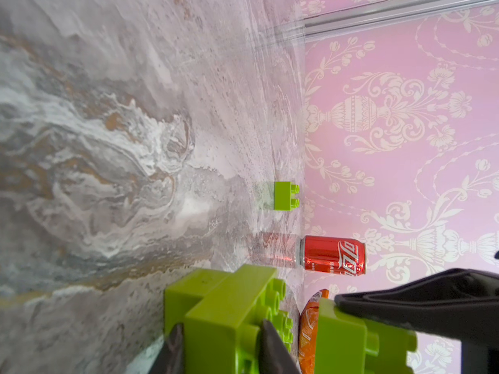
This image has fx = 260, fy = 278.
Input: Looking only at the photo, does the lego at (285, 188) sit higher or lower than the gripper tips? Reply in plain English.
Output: The lego at (285, 188) is higher in the photo.
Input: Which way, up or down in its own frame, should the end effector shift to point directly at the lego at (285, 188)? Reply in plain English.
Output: In the tool frame, pointing straight at the lego at (285, 188) requires the gripper to move down.
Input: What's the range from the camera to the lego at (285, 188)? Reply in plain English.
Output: Relative to the camera, the lego at (285, 188) sits at a depth of 29.8 cm.
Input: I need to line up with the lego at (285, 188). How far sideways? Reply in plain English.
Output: I need to move sideways to line up with the lego at (285, 188), and the move is 7.2 cm to the right.
